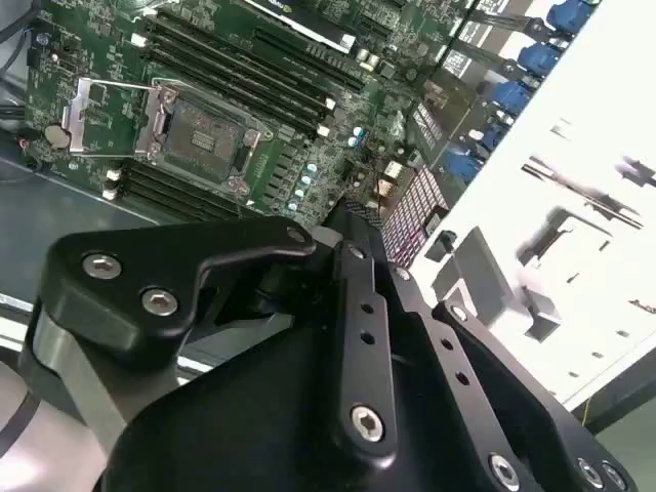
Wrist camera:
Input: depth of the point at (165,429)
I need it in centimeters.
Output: 5.7 cm
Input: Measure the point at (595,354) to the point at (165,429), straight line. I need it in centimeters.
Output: 55.8 cm
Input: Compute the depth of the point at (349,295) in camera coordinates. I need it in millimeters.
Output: 95 mm
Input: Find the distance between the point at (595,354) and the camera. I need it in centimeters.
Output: 48.2 cm
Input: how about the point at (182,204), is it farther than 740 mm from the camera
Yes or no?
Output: no
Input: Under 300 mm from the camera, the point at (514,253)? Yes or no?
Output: no
